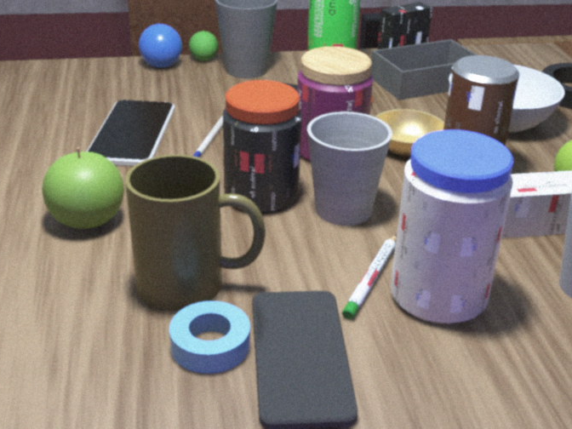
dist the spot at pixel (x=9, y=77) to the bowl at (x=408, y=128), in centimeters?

52.0

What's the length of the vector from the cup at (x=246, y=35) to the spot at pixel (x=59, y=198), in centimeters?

40.1

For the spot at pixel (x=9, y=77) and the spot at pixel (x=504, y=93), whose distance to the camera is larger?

spot at pixel (x=9, y=77)

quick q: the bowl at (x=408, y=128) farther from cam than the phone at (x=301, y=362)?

yes

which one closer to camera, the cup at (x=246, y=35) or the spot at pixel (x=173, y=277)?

spot at pixel (x=173, y=277)

